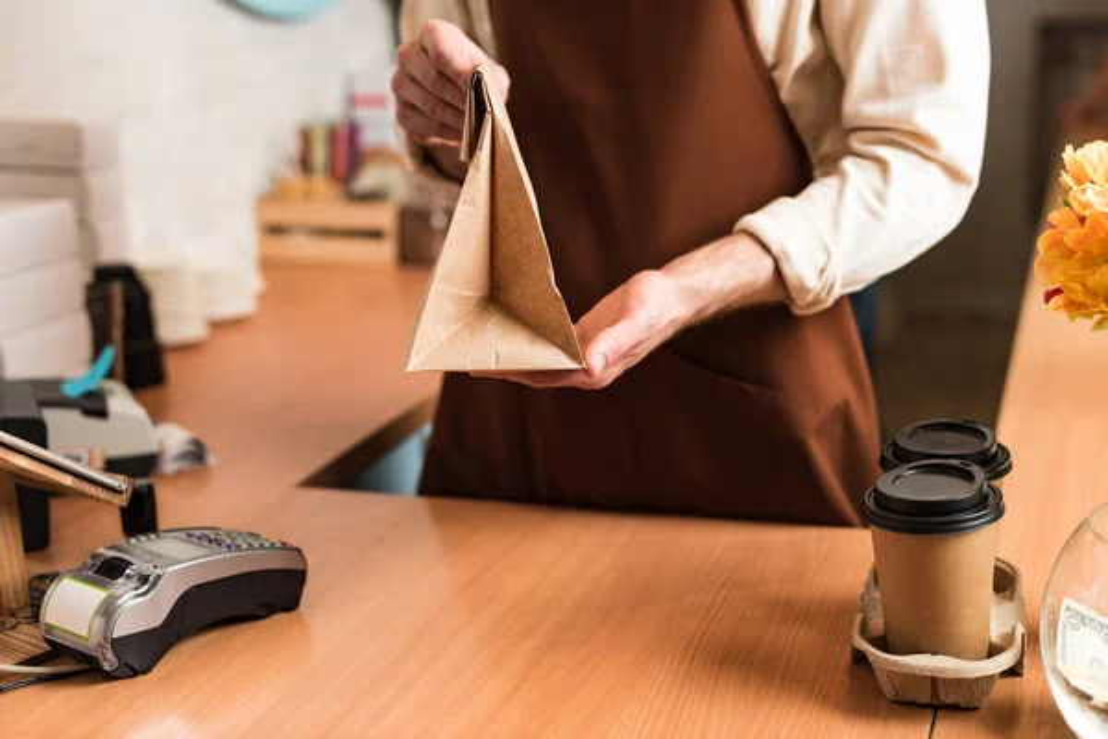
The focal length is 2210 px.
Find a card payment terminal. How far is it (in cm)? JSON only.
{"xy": [167, 593], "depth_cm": 149.3}
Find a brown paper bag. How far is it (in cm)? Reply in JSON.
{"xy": [493, 265], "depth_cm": 151.5}
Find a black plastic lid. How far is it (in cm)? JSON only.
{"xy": [933, 499], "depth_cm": 137.6}
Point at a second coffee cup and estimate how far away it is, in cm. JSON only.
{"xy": [935, 557], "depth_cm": 139.1}
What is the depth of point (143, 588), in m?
1.48
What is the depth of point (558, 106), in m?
1.83
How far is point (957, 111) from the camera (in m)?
1.70
